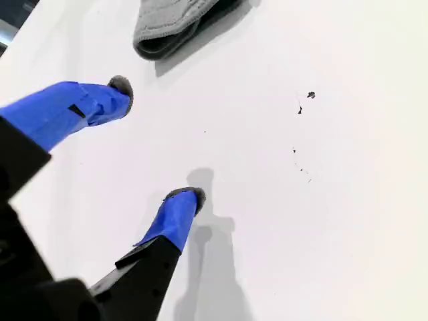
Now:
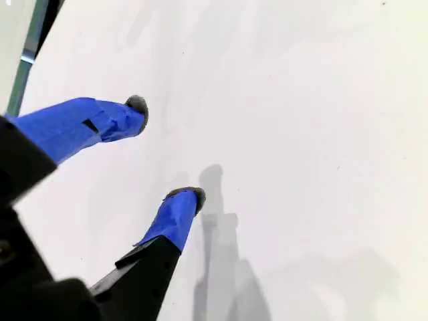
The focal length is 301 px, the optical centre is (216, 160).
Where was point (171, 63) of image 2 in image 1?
[67, 161]
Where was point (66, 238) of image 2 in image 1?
out of view
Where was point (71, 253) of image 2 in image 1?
out of view
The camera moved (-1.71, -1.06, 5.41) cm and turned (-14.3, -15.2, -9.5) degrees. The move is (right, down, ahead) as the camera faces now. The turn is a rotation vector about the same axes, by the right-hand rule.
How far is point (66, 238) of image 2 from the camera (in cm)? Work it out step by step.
In image 1: out of view, so can't triangulate
Depth by eye ≈ 31.9 cm
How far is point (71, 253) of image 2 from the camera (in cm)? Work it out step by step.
In image 1: out of view, so can't triangulate
Depth by eye ≈ 30.2 cm
